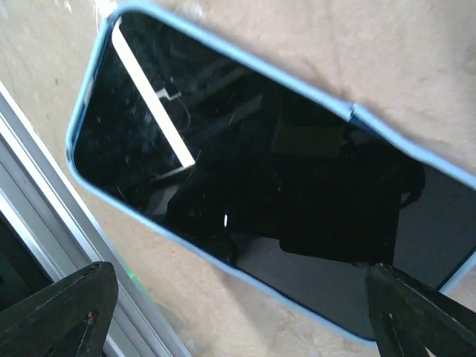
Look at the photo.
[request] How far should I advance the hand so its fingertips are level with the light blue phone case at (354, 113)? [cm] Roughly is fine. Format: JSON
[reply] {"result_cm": 2}
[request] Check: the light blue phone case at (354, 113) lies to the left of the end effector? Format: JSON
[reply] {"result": false}
